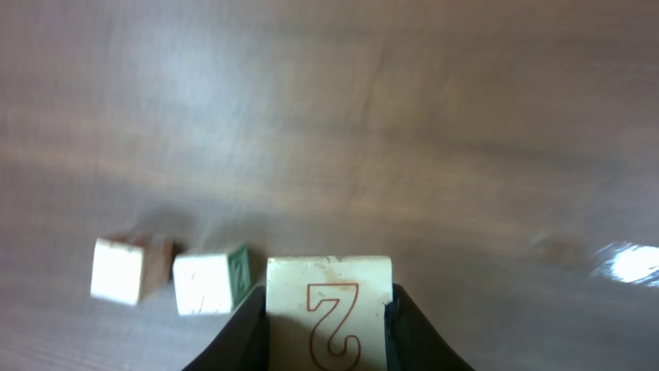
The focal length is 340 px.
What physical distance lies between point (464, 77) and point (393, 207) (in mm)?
81

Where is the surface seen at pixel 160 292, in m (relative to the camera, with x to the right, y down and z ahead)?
(-0.109, 0.067, 0.212)

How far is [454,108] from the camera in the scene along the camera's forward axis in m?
0.182

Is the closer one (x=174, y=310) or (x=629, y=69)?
(x=629, y=69)

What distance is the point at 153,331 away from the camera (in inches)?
8.45

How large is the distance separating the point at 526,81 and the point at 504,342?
14.5cm

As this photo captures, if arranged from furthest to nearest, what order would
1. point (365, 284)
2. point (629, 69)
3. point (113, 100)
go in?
point (113, 100) → point (629, 69) → point (365, 284)

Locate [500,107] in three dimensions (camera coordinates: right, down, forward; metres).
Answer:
(0.092, -0.043, 0.180)

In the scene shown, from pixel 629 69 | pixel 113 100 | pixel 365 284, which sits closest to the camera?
pixel 365 284

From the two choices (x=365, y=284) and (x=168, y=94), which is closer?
(x=365, y=284)

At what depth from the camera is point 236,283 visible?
18.1 cm

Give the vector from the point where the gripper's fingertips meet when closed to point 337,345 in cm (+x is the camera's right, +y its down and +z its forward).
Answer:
(0.3, 0.4, -1.6)

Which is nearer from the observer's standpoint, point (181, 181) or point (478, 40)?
point (478, 40)

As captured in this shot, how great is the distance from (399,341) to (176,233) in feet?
0.568

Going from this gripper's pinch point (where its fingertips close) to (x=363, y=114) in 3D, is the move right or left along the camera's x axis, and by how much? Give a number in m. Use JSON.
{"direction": "right", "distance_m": 0.020}

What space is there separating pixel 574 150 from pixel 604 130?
0.060ft

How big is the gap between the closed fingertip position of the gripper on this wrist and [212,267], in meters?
0.099

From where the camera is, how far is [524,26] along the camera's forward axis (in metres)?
0.175

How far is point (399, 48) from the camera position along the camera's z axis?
0.183m

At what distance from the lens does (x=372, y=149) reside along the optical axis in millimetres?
189

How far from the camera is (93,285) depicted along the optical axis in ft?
0.600

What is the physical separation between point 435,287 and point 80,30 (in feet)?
0.868

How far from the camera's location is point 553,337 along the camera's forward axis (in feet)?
0.608

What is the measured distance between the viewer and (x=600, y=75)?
0.172 meters

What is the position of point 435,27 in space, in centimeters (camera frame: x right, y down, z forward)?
(5.7, -8.6, 18.0)

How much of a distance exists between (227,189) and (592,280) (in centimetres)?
21.2

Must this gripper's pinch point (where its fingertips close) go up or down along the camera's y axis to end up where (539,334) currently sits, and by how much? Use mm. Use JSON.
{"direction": "down", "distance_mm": 49}
